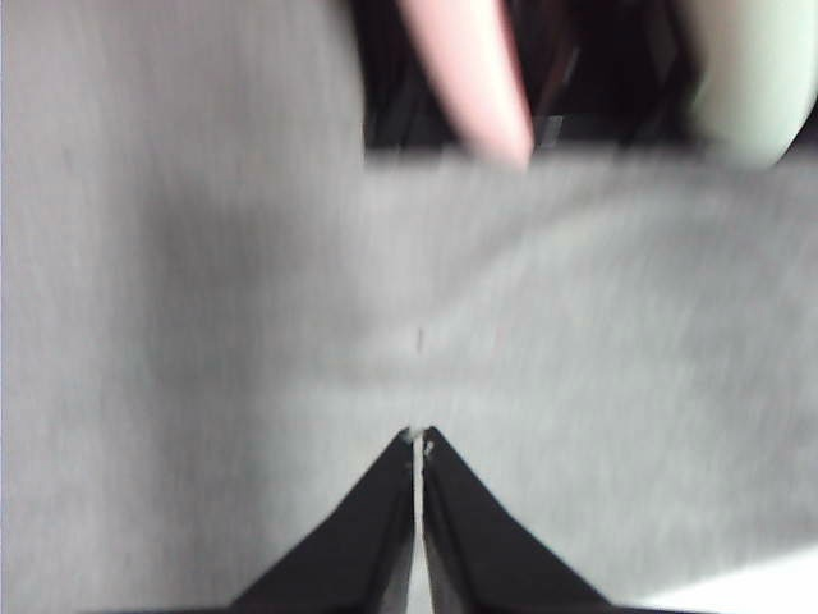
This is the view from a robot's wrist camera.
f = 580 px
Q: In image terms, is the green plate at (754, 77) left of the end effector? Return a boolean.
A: False
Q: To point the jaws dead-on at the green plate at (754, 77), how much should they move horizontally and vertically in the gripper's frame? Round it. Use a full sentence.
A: To center the green plate at (754, 77) on the tool axis, the gripper moves 14 centimetres to the right and 8 centimetres up.
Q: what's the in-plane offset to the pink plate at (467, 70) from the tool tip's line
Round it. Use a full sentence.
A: Pointing the fingers straight at the pink plate at (467, 70) calls for a shift of 2 centimetres to the right and 8 centimetres up.
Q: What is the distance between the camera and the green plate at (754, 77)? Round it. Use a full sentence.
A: The green plate at (754, 77) sits 25 centimetres from the camera.
